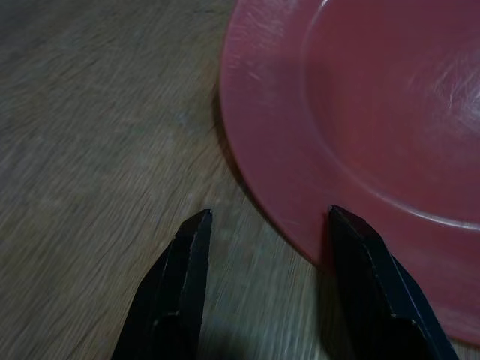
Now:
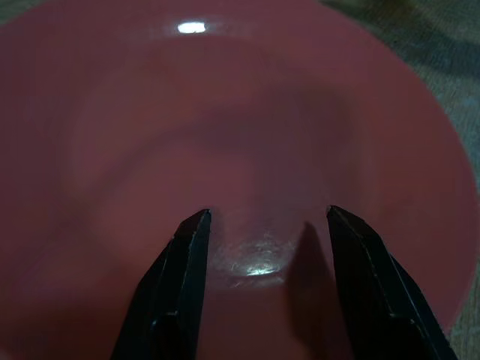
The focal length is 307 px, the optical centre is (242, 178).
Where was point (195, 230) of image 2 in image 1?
on the gripper
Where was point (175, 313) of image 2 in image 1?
on the gripper
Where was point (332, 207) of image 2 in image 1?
on the gripper
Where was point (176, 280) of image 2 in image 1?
on the gripper
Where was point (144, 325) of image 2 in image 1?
on the gripper
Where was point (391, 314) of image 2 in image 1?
on the gripper
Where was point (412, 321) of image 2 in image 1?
on the gripper
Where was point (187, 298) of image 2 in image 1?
on the gripper
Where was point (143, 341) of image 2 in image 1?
on the gripper
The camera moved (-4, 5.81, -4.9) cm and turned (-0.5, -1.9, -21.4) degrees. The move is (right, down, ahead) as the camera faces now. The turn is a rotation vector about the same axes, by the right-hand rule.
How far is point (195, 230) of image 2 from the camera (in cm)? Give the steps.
In image 1: it moves with the camera, so can't triangulate
Depth by eye ≈ 8.7 cm
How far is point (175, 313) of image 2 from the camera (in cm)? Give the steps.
In image 1: it moves with the camera, so can't triangulate
Depth by eye ≈ 6.5 cm
